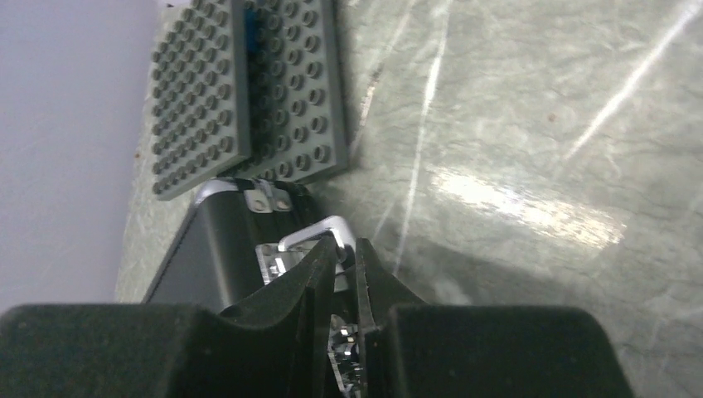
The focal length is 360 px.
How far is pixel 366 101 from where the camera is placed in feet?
0.621

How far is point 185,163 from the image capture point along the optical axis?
0.779 feet

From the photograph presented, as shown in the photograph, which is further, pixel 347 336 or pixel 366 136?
pixel 366 136

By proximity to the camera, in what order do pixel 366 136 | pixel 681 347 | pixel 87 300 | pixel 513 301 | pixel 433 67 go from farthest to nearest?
pixel 87 300, pixel 366 136, pixel 433 67, pixel 513 301, pixel 681 347

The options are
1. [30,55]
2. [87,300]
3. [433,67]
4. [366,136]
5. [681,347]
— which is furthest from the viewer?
[87,300]

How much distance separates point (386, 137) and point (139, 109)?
0.572 metres

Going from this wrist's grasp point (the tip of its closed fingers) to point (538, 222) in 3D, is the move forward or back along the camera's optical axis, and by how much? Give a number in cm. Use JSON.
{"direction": "back", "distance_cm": 2.6}

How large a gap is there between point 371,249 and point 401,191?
0.053m

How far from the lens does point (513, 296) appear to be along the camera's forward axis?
128mm

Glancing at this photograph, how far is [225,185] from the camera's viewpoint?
17.2cm

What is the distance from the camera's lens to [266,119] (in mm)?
225

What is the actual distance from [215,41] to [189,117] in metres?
0.055

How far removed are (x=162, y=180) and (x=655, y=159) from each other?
284mm

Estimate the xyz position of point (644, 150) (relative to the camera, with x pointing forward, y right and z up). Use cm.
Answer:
(10.3, 8.3, 1.4)

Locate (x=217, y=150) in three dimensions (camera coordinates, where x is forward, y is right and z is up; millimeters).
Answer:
(211, -82, 27)

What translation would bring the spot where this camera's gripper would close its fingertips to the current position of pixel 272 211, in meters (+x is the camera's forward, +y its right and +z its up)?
(0.028, -0.036, 0.012)

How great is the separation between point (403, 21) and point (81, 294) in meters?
0.729

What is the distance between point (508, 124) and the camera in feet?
0.435

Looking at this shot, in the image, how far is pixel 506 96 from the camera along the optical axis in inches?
5.28

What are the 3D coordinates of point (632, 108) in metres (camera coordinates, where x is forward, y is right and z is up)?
(0.106, 0.081, 0.026)

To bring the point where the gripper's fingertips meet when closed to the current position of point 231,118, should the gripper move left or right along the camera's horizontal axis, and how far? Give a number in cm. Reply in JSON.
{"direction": "left", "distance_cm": 6.6}

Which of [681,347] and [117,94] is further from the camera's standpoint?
[117,94]

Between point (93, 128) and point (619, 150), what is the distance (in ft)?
2.231

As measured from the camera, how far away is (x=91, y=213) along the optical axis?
1.960 ft

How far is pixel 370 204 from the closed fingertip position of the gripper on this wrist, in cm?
3.8

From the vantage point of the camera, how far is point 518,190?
12.9 centimetres

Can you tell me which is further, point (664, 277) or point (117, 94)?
point (117, 94)
